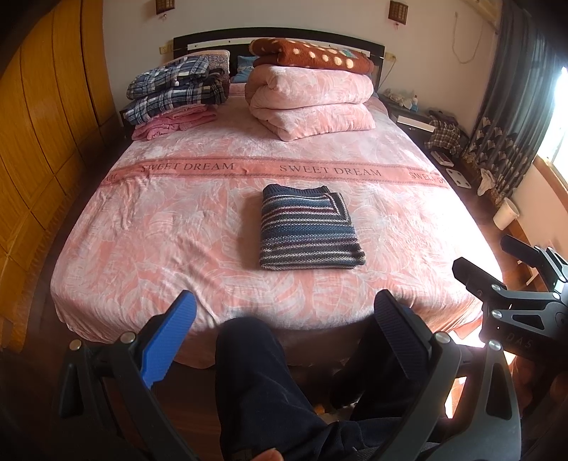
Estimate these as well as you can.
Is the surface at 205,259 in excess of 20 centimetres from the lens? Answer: yes
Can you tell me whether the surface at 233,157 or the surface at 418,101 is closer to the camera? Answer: The surface at 233,157.
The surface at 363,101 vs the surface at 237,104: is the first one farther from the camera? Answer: no
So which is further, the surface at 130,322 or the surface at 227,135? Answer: That would be the surface at 227,135.
